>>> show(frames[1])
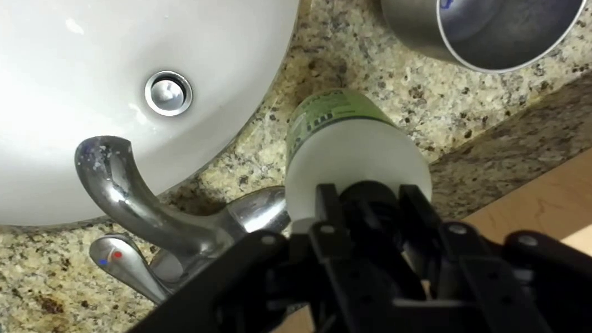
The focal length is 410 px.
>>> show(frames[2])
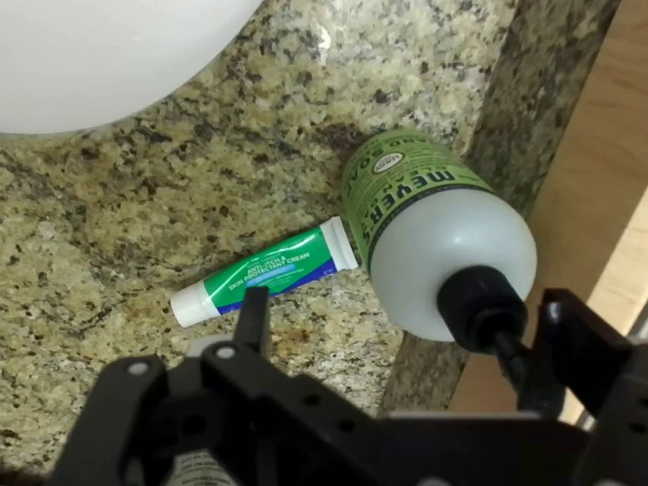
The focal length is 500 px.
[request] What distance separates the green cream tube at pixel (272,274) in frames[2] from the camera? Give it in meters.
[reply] approximately 0.308 meters
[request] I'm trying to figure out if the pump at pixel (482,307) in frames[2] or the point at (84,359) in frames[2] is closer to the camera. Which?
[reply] the pump at pixel (482,307) in frames[2]
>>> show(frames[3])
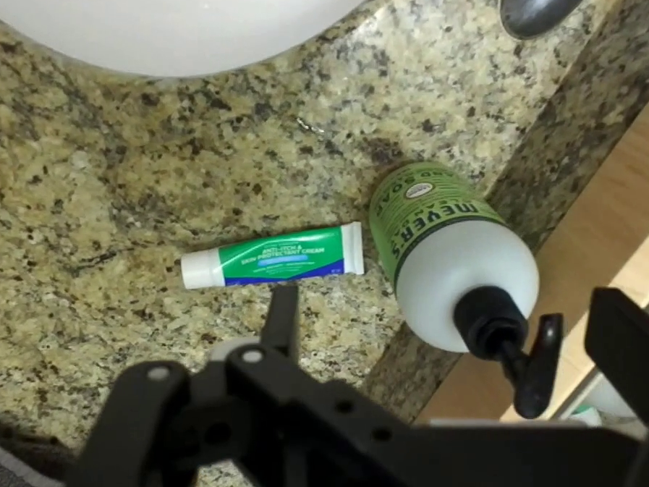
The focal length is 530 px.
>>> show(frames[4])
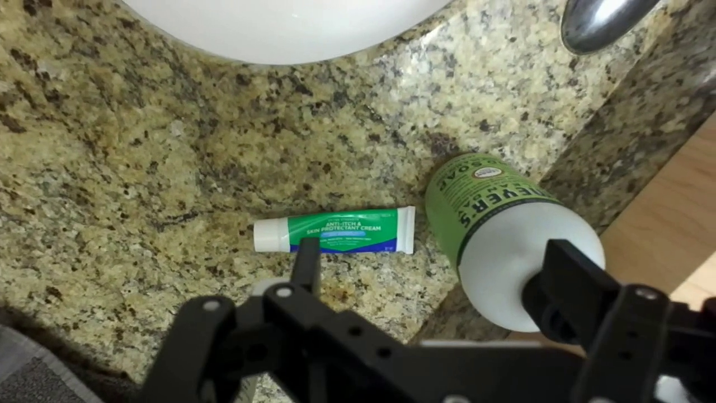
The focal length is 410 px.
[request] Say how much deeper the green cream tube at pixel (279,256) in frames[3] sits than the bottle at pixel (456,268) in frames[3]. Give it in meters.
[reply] approximately 0.120 meters
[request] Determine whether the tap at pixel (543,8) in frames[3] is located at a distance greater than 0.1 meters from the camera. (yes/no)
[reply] yes
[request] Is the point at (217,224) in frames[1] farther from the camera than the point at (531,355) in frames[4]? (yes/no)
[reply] yes
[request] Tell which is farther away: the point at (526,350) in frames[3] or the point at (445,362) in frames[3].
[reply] the point at (445,362) in frames[3]
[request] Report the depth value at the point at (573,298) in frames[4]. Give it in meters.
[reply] approximately 0.139 meters
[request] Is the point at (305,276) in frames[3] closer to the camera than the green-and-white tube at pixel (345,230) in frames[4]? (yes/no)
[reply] no
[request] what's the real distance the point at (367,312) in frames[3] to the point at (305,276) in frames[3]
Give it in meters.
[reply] approximately 0.059 meters
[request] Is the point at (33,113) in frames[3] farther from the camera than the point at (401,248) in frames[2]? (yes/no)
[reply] yes
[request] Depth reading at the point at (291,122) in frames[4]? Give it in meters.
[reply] approximately 0.277 meters
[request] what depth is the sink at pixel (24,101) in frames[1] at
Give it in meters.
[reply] approximately 0.313 meters
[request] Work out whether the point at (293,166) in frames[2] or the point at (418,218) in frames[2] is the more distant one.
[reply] the point at (293,166) in frames[2]
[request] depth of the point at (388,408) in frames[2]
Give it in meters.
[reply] approximately 0.370 meters
